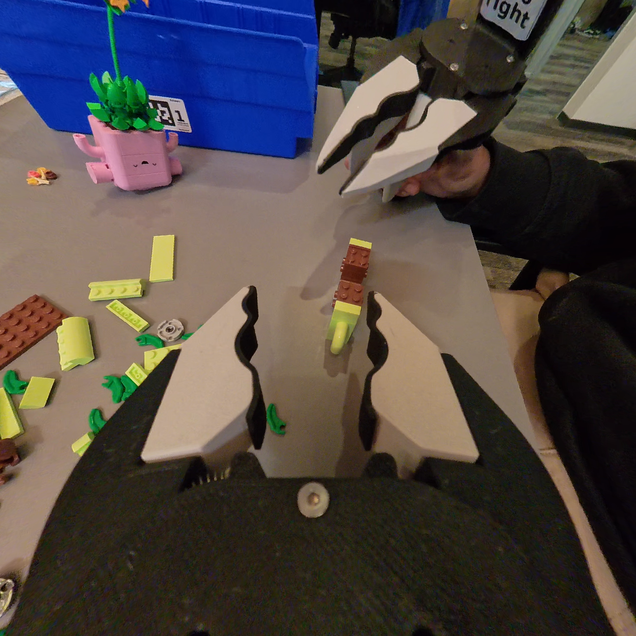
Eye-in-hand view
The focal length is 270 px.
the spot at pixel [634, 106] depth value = 196.3 centimetres.
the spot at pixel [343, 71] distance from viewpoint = 191.0 centimetres.
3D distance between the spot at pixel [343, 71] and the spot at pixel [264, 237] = 239.0 centimetres.
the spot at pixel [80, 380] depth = 16.1 centimetres.
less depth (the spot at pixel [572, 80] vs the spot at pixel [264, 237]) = The spot at pixel [264, 237].
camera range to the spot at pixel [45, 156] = 26.6 centimetres.
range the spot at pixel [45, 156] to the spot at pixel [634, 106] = 340.1 centimetres.
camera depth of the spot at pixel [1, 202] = 22.8 centimetres.
